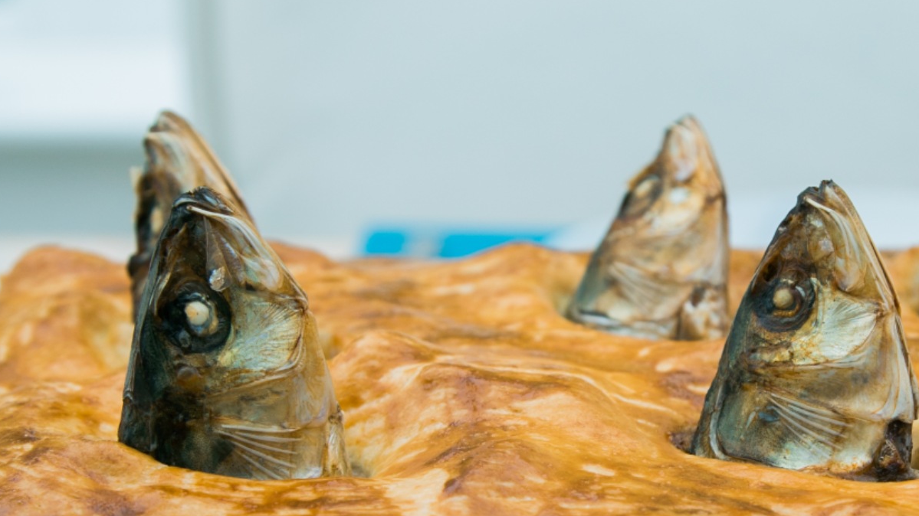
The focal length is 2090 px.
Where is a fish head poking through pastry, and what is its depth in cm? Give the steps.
Location: (815, 356)
Opposite edges: (809, 470), (828, 182)
Span in pixels = sqrt((828 - 809)^2 + (470 - 182)^2) = 289 px
Actual span: about 4.9 cm
Distance = focal length * actual span / span in pixels = 2090 * 4.9 / 289 = 35.4 cm
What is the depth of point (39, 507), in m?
0.326
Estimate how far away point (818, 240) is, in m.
0.354
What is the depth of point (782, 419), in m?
0.357
